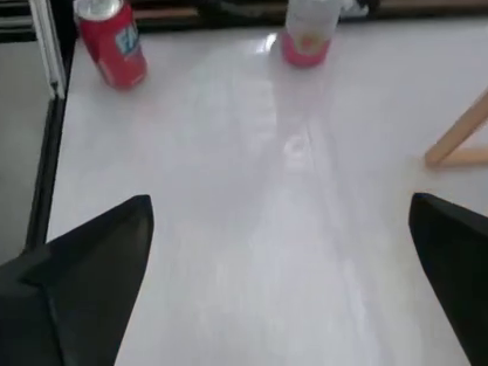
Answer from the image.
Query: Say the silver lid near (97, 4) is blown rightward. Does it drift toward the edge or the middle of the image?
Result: The middle.
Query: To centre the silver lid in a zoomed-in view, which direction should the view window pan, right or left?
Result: Left.
